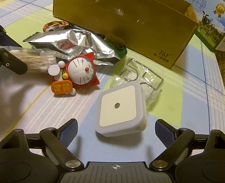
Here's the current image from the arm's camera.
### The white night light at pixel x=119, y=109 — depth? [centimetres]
About 17.5 centimetres from the camera.

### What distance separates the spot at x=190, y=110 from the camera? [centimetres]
26.5 centimetres.

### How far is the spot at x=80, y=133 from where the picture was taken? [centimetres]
Close to 18.7 centimetres.

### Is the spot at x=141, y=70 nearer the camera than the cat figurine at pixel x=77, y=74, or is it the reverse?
The cat figurine at pixel x=77, y=74, it seems.

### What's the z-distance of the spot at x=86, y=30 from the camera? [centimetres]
I'd say 33.4 centimetres.

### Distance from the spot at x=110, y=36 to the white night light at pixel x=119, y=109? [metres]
Roughly 0.187 metres.

